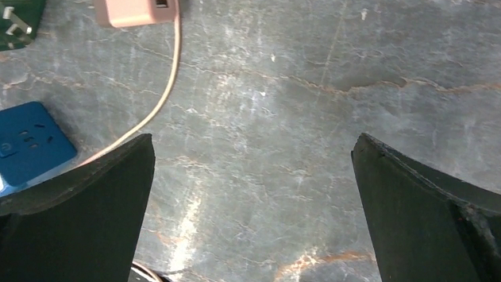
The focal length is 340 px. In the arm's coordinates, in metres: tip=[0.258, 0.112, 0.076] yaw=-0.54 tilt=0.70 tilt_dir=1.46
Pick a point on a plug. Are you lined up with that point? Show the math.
Plug: at (9, 150)
Where the gripper would land if it went straight down: (291, 101)
Gap right in the picture ≈ -0.197 m
Gap up in the picture ≈ -0.042 m
Picture right, in the arm's axes = (cos(yaw), sin(yaw)) = (cos(-0.54), sin(-0.54)) = (0.858, -0.514)
Picture up, in the arm's axes = (-sin(yaw), cos(yaw)) = (0.514, 0.858)
Move = gap right * picture right + gap up * picture up = -0.197 * (0.858, -0.514) + (-0.042) * (0.514, 0.858) = (-0.191, 0.065) m
Target = tip + move = (0.258, 0.112) + (-0.191, 0.065) = (0.067, 0.177) m
Length of the move = sqrt((-0.191)^2 + 0.065^2) = 0.202 m
Lined up (within 0.02 m)? 0.202 >= 0.02, so no
